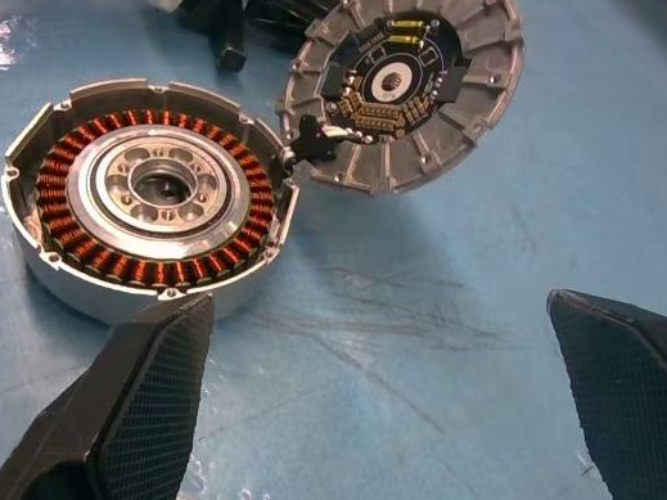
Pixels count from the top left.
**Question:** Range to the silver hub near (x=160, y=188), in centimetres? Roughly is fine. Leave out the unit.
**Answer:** 19

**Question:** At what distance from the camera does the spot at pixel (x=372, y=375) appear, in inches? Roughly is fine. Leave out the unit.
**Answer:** 8

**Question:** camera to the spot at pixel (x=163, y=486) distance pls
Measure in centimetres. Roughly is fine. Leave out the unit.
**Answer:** 8

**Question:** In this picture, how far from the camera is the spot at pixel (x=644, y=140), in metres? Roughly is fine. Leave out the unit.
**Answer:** 0.37

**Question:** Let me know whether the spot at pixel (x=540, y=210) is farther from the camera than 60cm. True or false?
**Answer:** False.

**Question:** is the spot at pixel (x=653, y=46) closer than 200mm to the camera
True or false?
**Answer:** False.

